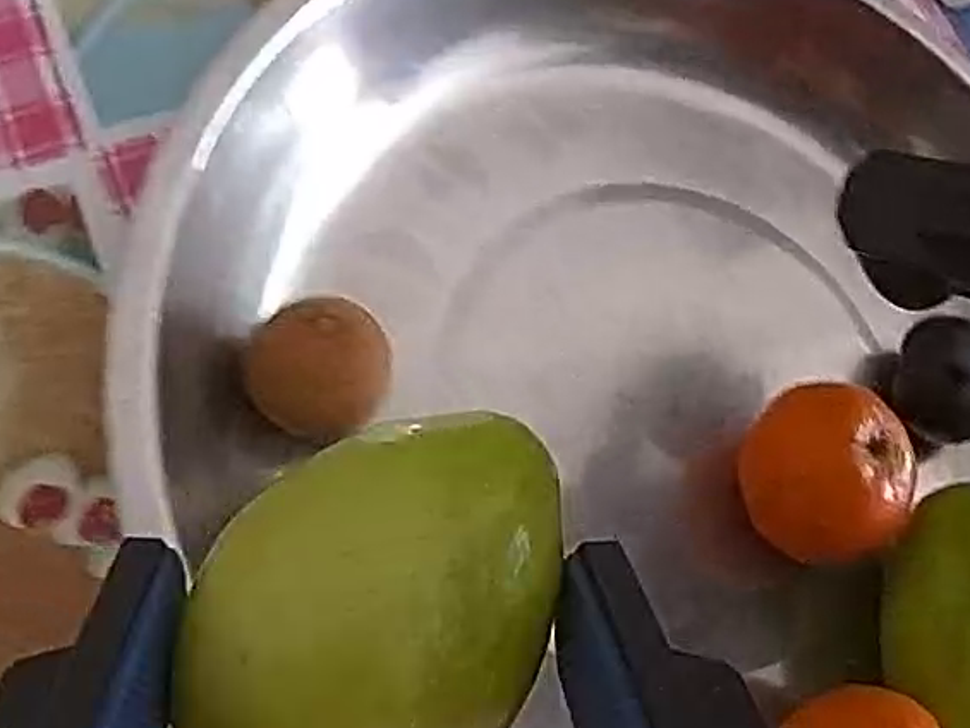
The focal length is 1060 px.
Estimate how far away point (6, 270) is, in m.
0.202
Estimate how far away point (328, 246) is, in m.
0.214
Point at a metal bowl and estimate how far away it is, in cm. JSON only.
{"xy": [563, 136], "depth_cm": 23.8}
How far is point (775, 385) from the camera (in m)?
0.224
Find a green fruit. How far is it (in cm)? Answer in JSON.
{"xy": [363, 632], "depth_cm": 10.3}
